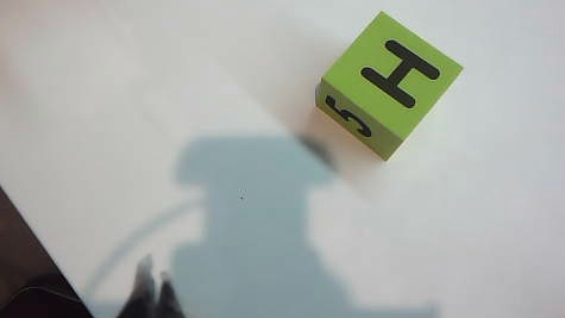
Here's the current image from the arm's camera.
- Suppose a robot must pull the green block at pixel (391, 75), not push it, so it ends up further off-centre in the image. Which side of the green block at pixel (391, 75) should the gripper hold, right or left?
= right
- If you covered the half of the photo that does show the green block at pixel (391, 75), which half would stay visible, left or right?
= left
